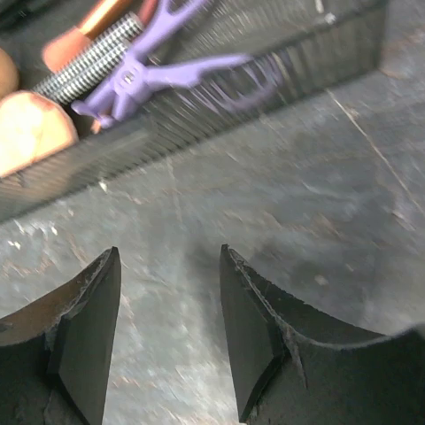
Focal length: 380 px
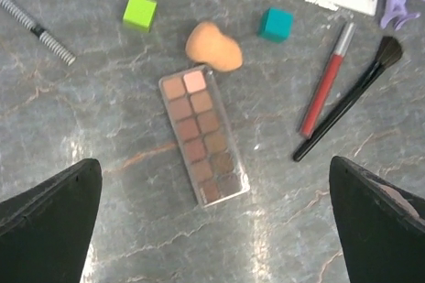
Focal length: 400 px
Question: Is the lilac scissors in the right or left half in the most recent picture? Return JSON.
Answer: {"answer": "right"}

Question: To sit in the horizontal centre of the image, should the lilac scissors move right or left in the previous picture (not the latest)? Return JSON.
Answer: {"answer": "right"}

